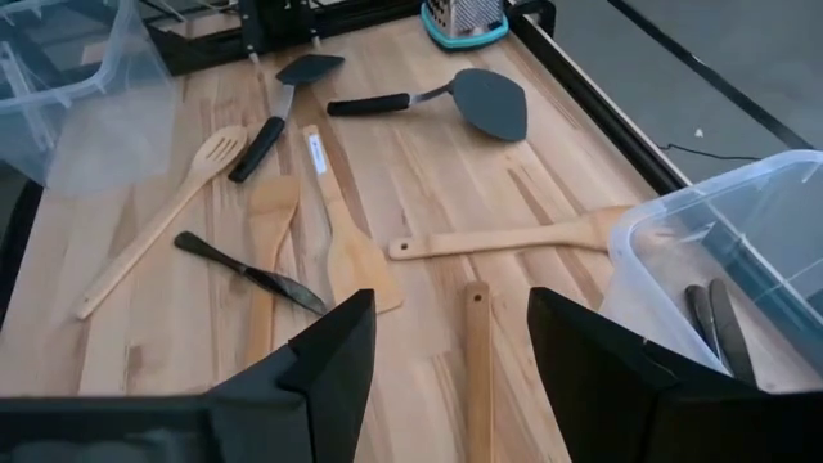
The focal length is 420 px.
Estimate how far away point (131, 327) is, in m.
0.429
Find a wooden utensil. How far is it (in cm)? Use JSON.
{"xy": [224, 145], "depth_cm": 57.6}
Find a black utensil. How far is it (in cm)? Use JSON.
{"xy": [273, 282], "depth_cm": 43.6}
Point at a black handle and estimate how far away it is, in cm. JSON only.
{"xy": [270, 133], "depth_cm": 56.9}
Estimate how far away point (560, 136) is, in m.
0.535
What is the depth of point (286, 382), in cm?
6.0
